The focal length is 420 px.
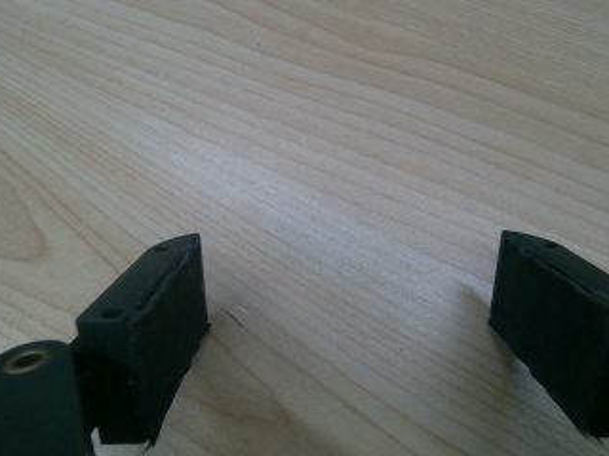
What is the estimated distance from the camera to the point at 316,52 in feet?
0.509

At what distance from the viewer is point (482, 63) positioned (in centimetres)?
15.1

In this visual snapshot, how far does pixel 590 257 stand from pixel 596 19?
11.1cm

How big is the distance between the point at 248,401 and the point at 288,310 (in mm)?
24

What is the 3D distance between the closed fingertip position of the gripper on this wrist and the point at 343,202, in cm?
1.8

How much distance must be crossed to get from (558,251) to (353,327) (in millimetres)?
50

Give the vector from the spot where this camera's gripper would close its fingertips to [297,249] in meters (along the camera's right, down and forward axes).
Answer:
(-0.014, 0.000, 0.004)

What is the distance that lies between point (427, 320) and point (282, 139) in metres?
0.071

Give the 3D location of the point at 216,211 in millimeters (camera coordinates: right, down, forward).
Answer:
(-26, -5, 122)

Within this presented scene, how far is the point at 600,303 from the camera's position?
0.060 metres

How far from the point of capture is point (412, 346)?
0.337 ft

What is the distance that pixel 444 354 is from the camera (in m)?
0.102

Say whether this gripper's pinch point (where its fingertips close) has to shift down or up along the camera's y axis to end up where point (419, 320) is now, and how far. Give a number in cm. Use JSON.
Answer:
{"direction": "down", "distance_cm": 1.7}

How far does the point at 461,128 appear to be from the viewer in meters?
0.136

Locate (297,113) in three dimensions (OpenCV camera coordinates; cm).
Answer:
(-0.2, -3.9, 14.0)

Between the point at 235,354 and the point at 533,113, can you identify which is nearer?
the point at 235,354

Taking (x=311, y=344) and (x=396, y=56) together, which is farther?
(x=396, y=56)

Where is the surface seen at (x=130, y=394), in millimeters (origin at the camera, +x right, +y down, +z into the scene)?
(-26, 25, 62)

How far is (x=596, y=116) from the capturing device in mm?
138

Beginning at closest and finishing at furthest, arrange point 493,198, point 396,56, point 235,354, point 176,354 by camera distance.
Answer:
point 176,354, point 235,354, point 493,198, point 396,56

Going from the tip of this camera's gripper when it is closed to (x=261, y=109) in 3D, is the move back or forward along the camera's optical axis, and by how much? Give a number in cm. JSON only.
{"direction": "forward", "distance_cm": 2.9}

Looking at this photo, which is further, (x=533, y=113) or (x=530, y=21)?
(x=530, y=21)

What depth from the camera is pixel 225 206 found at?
123 millimetres

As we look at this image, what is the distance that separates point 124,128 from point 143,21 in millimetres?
57

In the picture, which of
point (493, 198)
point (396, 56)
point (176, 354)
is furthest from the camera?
point (396, 56)

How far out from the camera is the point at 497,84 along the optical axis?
14.5 cm
